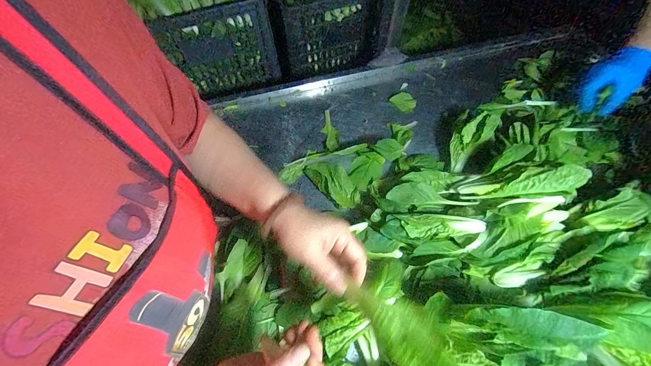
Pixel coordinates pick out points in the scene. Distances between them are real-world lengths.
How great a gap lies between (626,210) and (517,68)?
0.43 m

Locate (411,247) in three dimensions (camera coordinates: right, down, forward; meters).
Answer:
(0.138, 0.105, 0.443)

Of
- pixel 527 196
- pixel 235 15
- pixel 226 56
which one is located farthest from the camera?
pixel 226 56

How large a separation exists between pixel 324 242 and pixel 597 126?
0.64 meters

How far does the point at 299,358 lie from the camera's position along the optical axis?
25.4 cm

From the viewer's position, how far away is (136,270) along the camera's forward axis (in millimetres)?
203

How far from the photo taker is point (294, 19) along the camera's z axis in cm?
71.3

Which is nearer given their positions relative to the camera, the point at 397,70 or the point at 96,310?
the point at 96,310

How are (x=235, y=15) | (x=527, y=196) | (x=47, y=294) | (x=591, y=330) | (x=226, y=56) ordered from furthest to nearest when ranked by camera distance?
(x=226, y=56)
(x=235, y=15)
(x=527, y=196)
(x=591, y=330)
(x=47, y=294)

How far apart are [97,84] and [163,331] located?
195 millimetres

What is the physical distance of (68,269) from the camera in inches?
6.93

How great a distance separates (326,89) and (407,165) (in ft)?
0.96

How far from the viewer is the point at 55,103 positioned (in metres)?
0.17

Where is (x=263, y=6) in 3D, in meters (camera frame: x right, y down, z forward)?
(-0.147, -0.422, 0.655)

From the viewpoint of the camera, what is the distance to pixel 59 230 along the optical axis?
0.556 ft

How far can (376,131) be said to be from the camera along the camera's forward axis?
2.045 feet

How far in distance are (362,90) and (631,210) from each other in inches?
21.19

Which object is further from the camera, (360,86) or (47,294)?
(360,86)

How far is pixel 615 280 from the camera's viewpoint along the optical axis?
1.069 feet

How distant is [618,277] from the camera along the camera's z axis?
1.071 ft

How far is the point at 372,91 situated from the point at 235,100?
0.34 m

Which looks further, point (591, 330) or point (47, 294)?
point (591, 330)

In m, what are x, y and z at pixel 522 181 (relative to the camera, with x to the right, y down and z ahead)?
(0.298, -0.002, 0.416)
